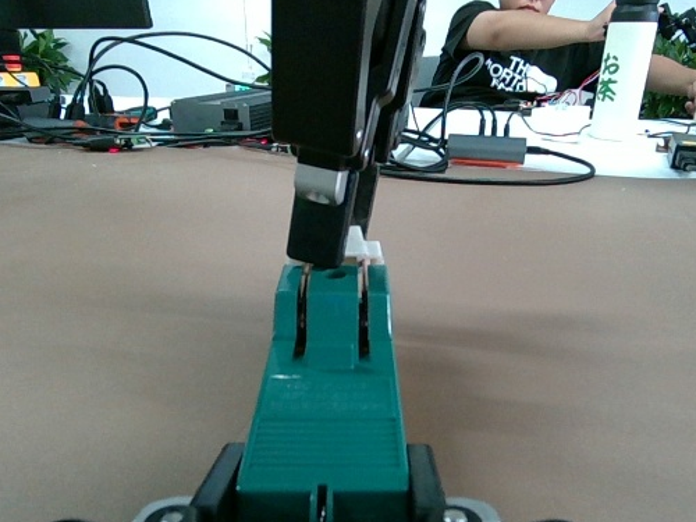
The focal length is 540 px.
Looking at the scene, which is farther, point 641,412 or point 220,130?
point 220,130

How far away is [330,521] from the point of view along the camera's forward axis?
0.423ft

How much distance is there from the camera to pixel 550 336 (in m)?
0.260

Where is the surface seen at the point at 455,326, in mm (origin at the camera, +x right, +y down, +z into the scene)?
(55, 33, 270)

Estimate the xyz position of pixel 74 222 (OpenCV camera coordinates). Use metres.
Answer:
(-0.214, -0.030, 0.432)

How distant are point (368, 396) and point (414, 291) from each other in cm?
15.1

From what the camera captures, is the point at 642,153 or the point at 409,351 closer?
the point at 409,351

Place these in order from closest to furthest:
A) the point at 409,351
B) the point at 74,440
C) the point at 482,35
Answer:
the point at 74,440
the point at 409,351
the point at 482,35

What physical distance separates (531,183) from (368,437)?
450 millimetres

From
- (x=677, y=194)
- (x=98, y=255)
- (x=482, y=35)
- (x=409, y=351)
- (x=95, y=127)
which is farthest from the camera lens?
(x=482, y=35)

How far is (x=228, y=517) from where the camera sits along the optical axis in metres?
0.134

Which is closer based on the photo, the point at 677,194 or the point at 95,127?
the point at 677,194

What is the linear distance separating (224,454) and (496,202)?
0.392 meters

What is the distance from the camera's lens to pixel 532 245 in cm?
37.9

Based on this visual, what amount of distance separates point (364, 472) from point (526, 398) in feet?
0.335

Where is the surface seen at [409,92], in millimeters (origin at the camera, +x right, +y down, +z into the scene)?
(27, -73, 237)

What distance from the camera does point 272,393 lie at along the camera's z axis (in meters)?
0.166

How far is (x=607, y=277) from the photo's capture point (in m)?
0.326

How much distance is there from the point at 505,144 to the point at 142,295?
0.482 metres

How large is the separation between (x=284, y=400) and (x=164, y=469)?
53 mm

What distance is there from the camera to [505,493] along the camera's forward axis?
166 millimetres

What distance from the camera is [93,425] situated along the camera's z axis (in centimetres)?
20.1

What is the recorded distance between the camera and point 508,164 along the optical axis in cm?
63.9
